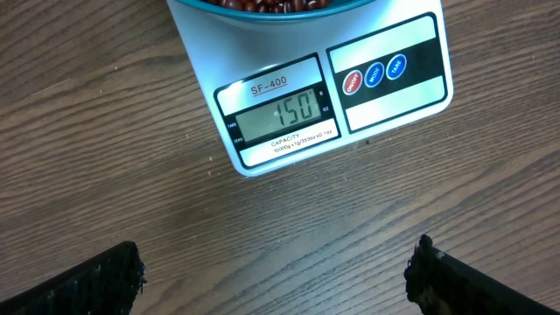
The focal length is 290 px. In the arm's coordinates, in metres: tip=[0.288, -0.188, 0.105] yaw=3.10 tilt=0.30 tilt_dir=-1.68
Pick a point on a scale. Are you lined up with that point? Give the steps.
Scale: pixel (313, 83)
Spot straight below the gripper: (276, 179)
Gap right in the picture ≈ 0.022 m
Gap up in the picture ≈ 0.066 m
Picture right, in the arm's axes = (cos(yaw), sin(yaw)) = (cos(3.10), sin(3.10)) = (-0.999, 0.042)
Picture up, in the arm's axes = (-sin(yaw), cos(yaw)) = (-0.042, -0.999)
Move = gap right × picture right + gap up × picture up = 0.022 × (-0.999, 0.042) + 0.066 × (-0.042, -0.999) = (-0.025, -0.065) m
New position = tip + move = (0.288, -0.188) + (-0.025, -0.065) = (0.263, -0.253) m
Length of the move = √((-0.025)² + (-0.065)²) = 0.070 m
Lined up (within 0.02 m)? 0.070 ≥ 0.02, so no
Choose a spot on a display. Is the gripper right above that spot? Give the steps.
Display: pixel (294, 109)
Spot straight below the gripper: (276, 179)
Gap right in the picture ≈ 0.011 m
Gap up in the picture ≈ 0.049 m
Picture right, in the arm's axes = (cos(yaw), sin(yaw)) = (cos(3.10), sin(3.10)) = (-0.999, 0.042)
Picture up, in the arm's axes = (-sin(yaw), cos(yaw)) = (-0.042, -0.999)
Move = gap right × picture right + gap up × picture up = 0.011 × (-0.999, 0.042) + 0.049 × (-0.042, -0.999) = (-0.013, -0.048) m
New position = tip + move = (0.288, -0.188) + (-0.013, -0.048) = (0.275, -0.236) m
Length of the move = √((-0.013)² + (-0.048)²) = 0.050 m
Lined up (within 0.02 m)? 0.050 ≥ 0.02, so no
